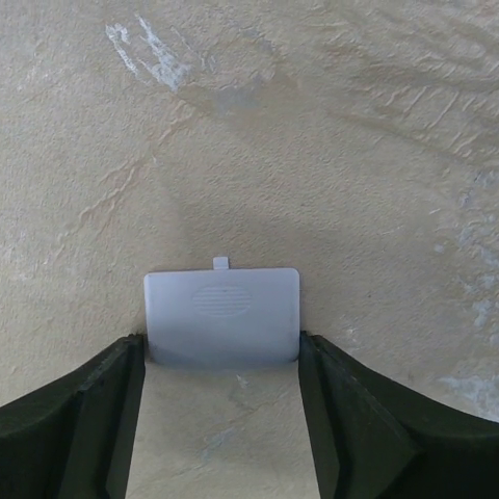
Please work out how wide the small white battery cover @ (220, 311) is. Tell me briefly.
Approximately 4.9 cm.

